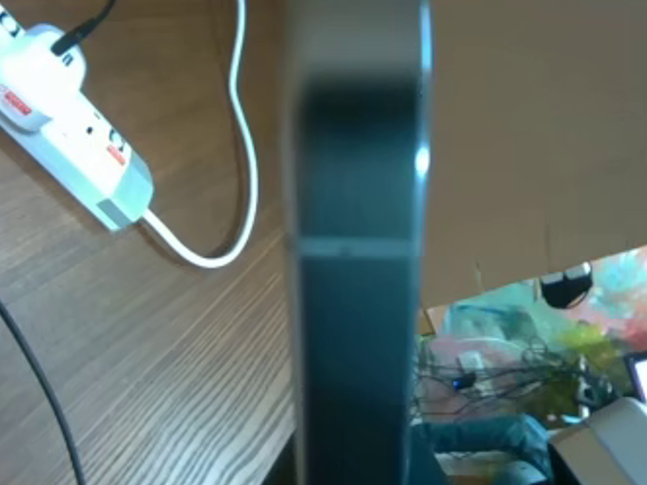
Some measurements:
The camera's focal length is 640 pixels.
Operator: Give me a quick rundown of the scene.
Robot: A white power strip with something plugged in sits on a brown wood-grain surface, with its white cord curving away. A blurry dark bar-shaped object runs down the middle of the view, very close to the camera. On the right there's a plain brown panel, with tangled cables and colourful clutter below it.
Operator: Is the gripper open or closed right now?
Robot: Can't tell from this view
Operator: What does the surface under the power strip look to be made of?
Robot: Wood or wood-effect laminate
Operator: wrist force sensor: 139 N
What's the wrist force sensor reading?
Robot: The wrist force sensor reads 139 N.
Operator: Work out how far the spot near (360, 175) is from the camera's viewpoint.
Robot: approx. 0.049 m
